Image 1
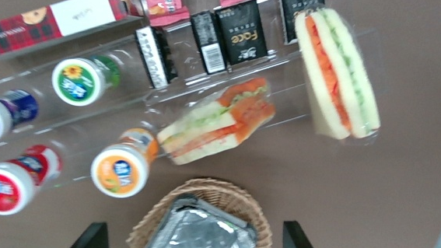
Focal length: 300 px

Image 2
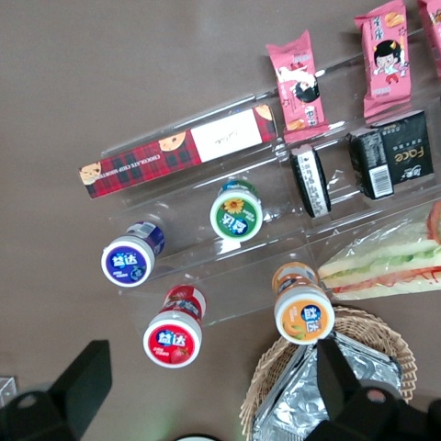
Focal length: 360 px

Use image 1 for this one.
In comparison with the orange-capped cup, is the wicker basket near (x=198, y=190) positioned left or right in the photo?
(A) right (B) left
(A) right
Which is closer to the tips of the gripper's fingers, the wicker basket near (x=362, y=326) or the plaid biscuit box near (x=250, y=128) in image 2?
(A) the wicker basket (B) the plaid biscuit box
(B) the plaid biscuit box
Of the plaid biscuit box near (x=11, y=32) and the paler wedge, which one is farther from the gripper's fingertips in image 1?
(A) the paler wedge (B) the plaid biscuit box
(B) the plaid biscuit box
